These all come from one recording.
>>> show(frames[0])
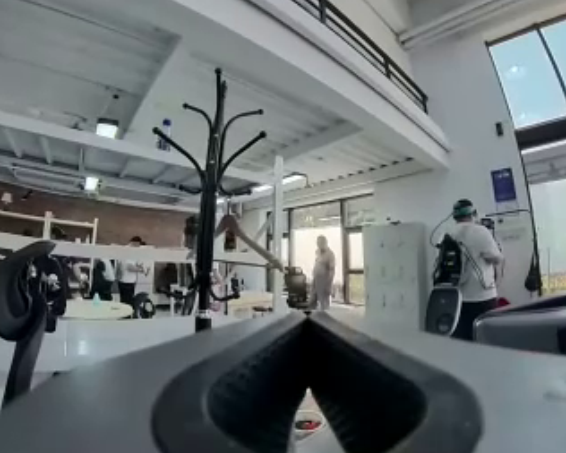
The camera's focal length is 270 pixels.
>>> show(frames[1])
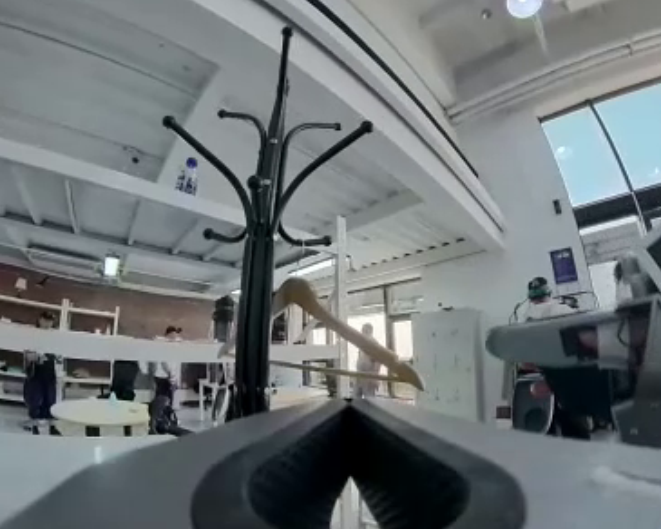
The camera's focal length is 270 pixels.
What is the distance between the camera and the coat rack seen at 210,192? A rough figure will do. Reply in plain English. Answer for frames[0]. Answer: It's 0.8 m away.
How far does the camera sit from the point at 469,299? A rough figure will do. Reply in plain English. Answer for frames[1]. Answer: Roughly 3.6 m.
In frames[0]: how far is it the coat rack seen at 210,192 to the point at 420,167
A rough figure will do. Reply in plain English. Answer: Close to 3.9 m.
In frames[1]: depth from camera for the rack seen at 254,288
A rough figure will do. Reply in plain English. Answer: Somewhere near 0.4 m.
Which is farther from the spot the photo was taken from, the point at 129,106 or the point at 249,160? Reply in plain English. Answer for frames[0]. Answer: The point at 249,160 is deeper.
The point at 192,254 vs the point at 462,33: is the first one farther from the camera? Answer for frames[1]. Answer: no
